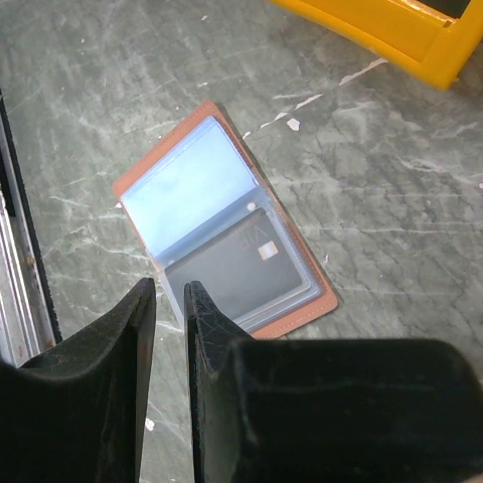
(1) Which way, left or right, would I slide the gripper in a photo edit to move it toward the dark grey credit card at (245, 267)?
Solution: right
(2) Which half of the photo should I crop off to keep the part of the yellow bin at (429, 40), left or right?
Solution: left
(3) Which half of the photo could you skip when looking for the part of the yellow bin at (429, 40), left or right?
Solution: left
